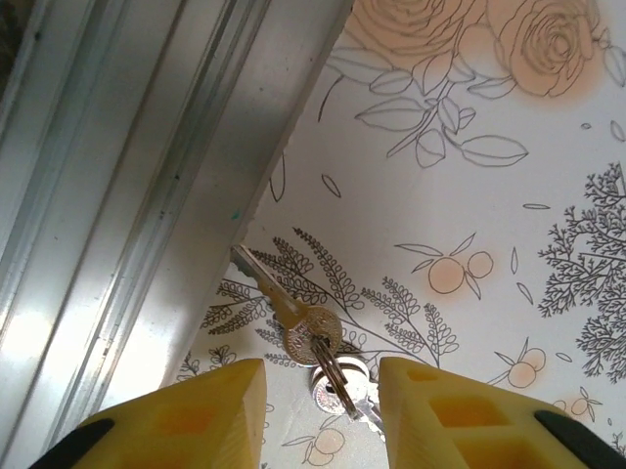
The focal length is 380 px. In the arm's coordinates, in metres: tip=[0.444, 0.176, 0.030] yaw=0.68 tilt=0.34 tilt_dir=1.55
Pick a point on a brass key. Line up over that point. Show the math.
Brass key: pixel (279, 303)
Where the gripper would land: (317, 359)
Gap right in the image ≈ -0.009 m
Gap up in the image ≈ 0.016 m
Image right, in the arm's axes = (cos(yaw), sin(yaw)) = (cos(0.68), sin(0.68)) = (0.778, 0.629)
Image up, in the arm's axes = (-sin(yaw), cos(yaw)) = (-0.629, 0.778)
Move = gap right × image right + gap up × image up = -0.009 × (0.778, 0.629) + 0.016 × (-0.629, 0.778) = (-0.017, 0.007) m
New position = tip + move = (0.444, 0.176) + (-0.017, 0.007) = (0.427, 0.183) m
Length of the move = √((-0.017)² + 0.007²) = 0.018 m
Lined up before moving (within 0.02 m)? 0.018 < 0.02, so yes
